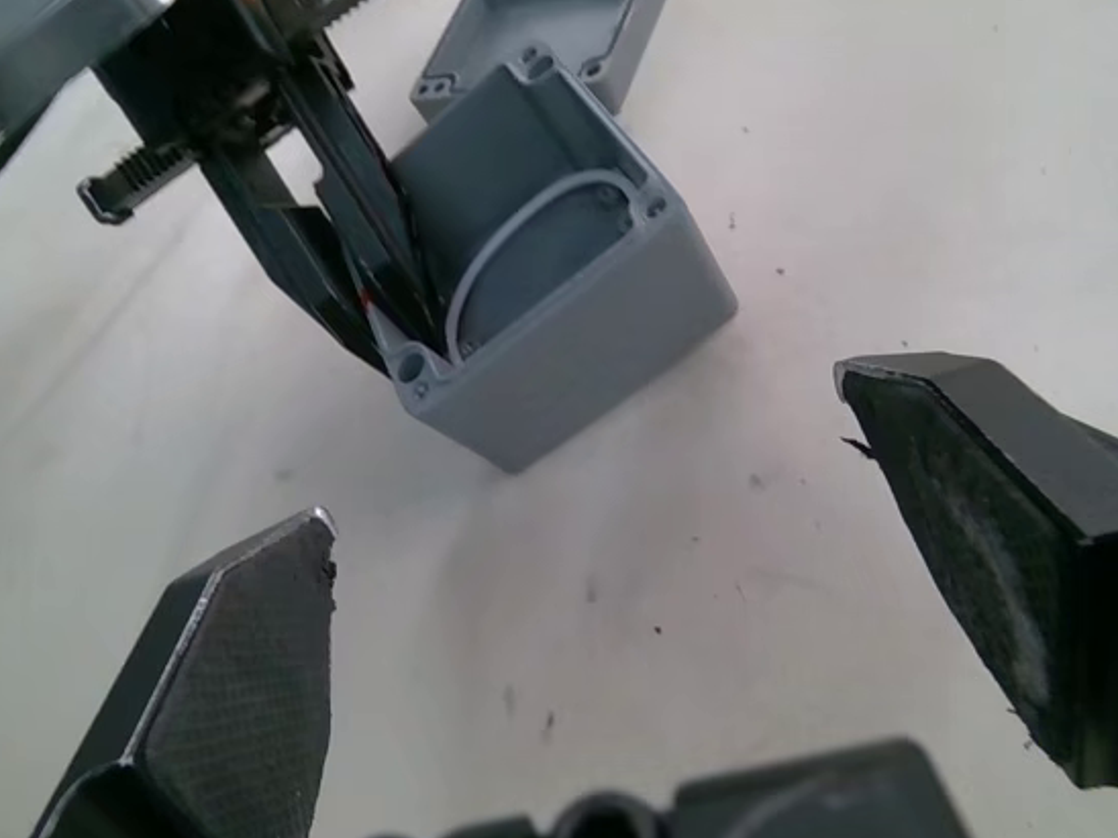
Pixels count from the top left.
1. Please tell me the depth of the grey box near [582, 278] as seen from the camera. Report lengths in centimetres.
Somewhere near 16.2 centimetres.
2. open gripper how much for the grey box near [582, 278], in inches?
About 2.8 inches, judging by the image.
